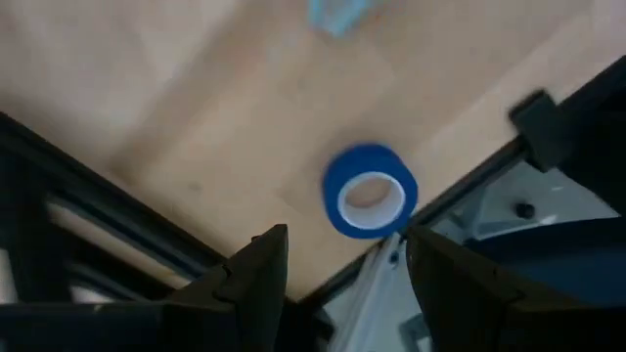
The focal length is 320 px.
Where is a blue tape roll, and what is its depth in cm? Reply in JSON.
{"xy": [368, 161], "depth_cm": 19.9}
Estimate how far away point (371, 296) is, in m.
0.23
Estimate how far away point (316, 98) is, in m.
0.20
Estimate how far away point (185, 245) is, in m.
0.23
